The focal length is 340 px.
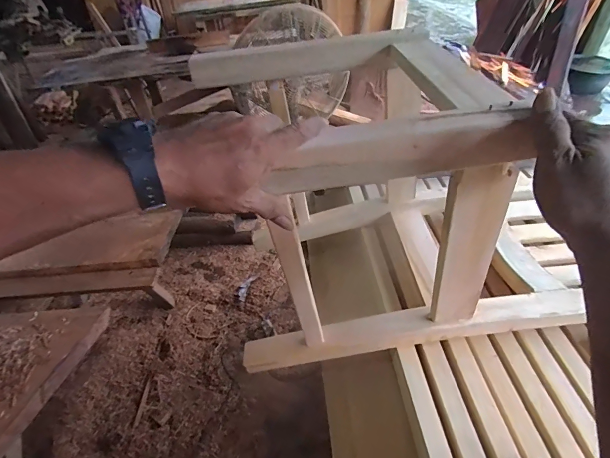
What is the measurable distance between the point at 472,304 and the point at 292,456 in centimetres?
115.0

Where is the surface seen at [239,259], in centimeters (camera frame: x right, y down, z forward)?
(-39.9, 18.5, 210.5)

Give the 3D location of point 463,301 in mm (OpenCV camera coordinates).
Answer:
(261, 119, 565)

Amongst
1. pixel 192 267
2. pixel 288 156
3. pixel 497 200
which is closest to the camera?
pixel 288 156

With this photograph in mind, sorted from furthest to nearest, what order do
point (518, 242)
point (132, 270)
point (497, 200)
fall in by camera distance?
point (132, 270)
point (518, 242)
point (497, 200)

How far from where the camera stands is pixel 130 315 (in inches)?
70.14

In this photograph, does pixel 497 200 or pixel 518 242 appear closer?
pixel 497 200

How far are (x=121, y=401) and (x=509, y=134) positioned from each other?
5.597 feet

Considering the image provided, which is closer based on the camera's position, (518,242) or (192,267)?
(518,242)

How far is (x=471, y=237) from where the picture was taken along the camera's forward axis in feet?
1.485

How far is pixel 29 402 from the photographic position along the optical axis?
0.678 m

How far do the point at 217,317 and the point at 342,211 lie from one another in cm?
118.7

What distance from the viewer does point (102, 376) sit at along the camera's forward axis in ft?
4.809

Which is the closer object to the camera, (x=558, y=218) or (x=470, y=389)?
(x=558, y=218)

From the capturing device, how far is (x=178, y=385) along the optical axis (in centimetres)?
152.6

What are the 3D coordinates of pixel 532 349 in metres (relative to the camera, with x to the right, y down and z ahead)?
(0.425, 0.225, 0.642)

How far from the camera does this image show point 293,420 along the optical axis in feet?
4.624

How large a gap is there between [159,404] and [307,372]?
2.115 ft

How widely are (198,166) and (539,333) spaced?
2.236ft

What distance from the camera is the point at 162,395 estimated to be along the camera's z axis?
1493 mm

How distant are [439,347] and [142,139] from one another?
23.78 inches

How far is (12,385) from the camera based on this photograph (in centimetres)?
70.5

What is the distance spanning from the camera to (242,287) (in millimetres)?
1880
